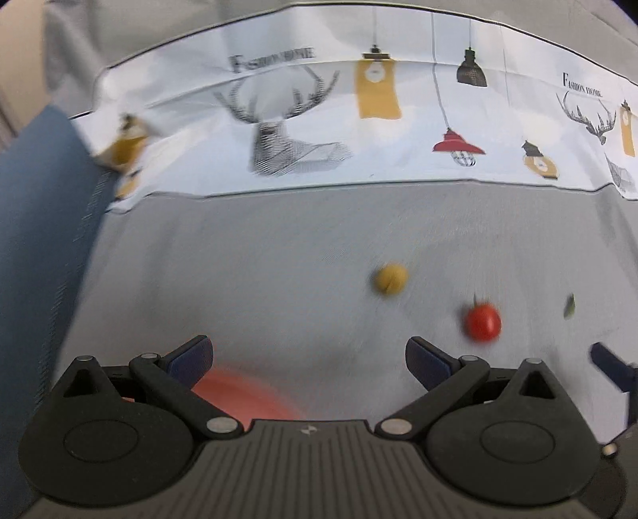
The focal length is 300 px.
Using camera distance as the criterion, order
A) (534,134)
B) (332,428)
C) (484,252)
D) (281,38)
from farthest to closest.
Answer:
(534,134), (281,38), (484,252), (332,428)

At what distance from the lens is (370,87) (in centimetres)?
37.3

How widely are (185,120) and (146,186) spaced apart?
131 mm

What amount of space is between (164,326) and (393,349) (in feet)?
0.665

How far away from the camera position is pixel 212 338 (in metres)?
0.243

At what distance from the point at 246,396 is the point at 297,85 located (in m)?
0.384

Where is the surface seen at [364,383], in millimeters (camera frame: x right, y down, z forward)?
(41, 90, 216)

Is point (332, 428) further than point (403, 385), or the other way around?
point (403, 385)

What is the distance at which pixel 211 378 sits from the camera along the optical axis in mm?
199

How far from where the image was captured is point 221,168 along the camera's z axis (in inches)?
13.89

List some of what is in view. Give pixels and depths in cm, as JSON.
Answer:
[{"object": "round pink plastic plate", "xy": [239, 393], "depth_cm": 19.4}]

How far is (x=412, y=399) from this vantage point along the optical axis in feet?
0.665

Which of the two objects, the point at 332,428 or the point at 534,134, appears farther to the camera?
the point at 534,134

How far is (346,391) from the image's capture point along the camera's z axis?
21.4 centimetres

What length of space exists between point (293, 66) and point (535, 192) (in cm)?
36.8

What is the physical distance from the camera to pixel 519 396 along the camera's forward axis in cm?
6.2

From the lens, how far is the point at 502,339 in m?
0.216

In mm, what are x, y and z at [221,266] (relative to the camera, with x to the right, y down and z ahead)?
(-87, -1, 280)
